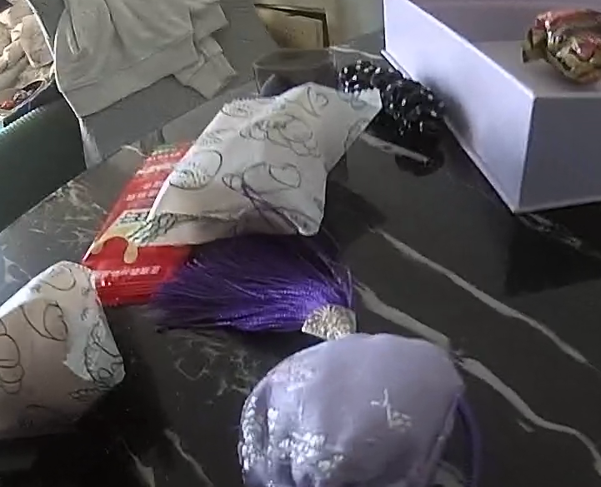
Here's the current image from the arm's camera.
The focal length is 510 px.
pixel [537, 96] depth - 18.1 cm
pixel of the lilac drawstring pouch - [348, 444]
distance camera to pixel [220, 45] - 96.2 cm
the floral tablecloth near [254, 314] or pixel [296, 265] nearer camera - floral tablecloth not visible
